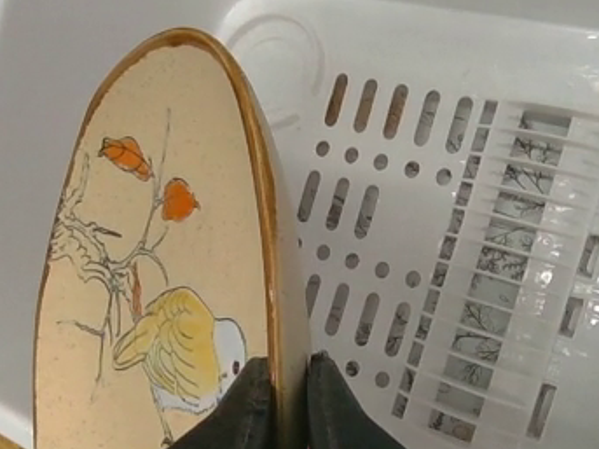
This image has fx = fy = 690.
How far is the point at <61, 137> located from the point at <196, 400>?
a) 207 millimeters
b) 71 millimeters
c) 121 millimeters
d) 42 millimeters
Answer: a
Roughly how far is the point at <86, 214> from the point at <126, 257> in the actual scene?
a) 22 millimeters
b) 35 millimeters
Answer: b
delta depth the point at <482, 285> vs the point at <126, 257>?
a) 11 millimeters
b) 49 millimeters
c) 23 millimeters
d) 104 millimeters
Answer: d
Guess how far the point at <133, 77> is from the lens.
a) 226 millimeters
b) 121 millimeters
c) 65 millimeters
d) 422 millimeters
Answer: a
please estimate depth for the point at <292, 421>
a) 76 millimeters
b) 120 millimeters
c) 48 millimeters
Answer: b
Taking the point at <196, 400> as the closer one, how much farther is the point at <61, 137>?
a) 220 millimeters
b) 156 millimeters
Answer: b
